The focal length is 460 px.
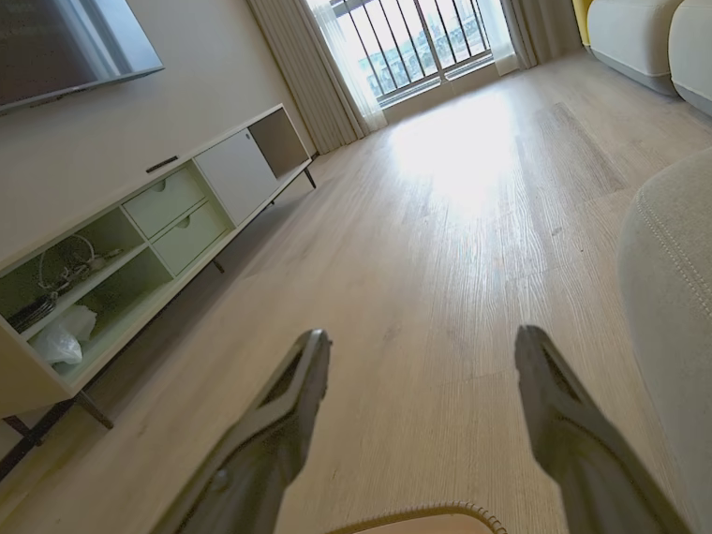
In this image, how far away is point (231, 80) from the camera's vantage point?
2861mm

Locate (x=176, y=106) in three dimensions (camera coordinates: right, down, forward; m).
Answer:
(-0.870, -0.788, 2.381)

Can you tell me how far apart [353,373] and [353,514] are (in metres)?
0.341

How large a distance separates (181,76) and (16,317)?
1589 mm

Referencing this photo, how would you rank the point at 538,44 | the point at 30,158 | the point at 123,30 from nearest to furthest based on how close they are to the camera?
the point at 30,158 < the point at 123,30 < the point at 538,44

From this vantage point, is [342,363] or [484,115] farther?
[484,115]

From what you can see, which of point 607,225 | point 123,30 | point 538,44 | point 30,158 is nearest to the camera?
point 607,225

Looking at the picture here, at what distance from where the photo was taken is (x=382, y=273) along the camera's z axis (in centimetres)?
137.1

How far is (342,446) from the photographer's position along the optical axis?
0.842 meters

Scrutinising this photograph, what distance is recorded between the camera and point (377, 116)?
350.6 cm

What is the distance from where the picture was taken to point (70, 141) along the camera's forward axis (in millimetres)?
1835

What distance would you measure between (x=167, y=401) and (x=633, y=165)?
144.2 cm

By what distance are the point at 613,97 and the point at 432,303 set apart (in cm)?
131.1

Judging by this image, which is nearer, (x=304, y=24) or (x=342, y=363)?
(x=342, y=363)

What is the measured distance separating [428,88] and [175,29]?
1692 millimetres

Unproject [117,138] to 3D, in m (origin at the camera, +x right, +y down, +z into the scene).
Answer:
(-0.975, -0.533, 2.032)

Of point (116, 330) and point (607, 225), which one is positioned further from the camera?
point (116, 330)

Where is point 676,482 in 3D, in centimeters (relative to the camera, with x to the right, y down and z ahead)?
(37.5, 25.4, 49.3)

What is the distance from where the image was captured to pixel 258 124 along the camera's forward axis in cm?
232.2

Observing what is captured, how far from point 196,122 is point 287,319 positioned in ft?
5.035

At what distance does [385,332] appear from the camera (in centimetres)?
109.1

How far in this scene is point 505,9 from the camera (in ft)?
9.705

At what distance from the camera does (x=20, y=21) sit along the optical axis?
5.571ft
